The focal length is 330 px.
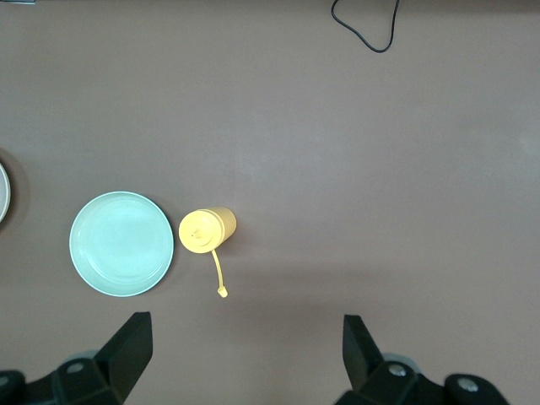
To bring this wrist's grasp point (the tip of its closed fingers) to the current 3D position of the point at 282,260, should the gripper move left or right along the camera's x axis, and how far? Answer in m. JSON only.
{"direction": "right", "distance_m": 0.030}

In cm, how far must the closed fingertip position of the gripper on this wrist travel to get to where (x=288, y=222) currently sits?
46.4

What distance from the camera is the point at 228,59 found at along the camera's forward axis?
2.050 feet

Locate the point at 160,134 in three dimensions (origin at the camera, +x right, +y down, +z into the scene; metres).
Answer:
(-0.215, -0.134, 0.629)

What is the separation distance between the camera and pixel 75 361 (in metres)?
0.11

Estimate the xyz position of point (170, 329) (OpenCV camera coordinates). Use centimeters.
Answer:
(-19.8, 24.5, 63.4)

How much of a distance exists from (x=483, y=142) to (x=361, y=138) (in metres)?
0.23

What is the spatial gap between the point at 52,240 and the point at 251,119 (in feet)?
1.50

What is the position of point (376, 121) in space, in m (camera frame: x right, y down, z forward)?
(0.199, -0.157, 0.621)

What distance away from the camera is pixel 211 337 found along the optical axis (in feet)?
2.08

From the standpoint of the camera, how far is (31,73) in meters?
0.63

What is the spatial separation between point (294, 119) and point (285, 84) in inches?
2.69

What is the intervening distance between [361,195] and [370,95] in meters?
0.19

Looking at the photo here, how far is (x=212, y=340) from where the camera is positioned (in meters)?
0.63

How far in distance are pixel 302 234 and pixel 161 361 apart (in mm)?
371

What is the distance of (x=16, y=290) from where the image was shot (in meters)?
0.64

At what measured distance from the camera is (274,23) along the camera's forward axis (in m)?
0.62

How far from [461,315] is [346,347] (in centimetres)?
60.4

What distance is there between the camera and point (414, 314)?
0.62m

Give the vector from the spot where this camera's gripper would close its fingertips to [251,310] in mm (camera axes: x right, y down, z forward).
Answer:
(-28, 147, 466)

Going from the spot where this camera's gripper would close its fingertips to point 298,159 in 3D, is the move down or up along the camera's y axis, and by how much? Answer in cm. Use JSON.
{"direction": "up", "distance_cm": 14.6}

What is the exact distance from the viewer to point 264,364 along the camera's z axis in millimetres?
631
